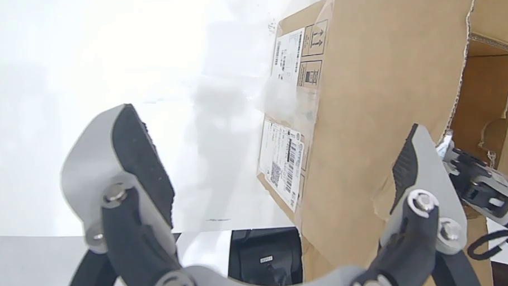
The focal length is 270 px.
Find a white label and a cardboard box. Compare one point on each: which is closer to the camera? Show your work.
White label: pixel (287, 56), depth ≈ 33.3 cm
Cardboard box: pixel (426, 34), depth ≈ 15.7 cm
Compare the depths: 15.7 < 33.3
Closer: cardboard box
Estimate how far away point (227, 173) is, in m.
0.401
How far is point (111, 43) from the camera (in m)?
0.323
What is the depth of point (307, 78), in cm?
27.6
